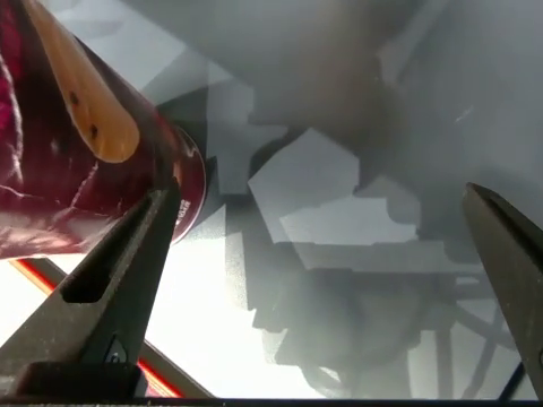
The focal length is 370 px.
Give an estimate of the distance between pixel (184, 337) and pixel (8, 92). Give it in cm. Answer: Approximately 13.5 cm
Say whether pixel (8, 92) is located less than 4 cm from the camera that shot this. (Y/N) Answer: N
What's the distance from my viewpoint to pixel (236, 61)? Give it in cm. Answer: Approximately 20.5 cm
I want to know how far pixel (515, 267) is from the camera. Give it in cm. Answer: Approximately 8.6 cm
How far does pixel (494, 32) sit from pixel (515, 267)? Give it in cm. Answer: Approximately 16.5 cm
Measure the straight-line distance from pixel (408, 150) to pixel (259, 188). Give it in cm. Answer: Approximately 7.8 cm
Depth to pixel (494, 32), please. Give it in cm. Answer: Approximately 19.2 cm
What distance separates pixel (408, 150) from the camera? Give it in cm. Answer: Approximately 18.3 cm
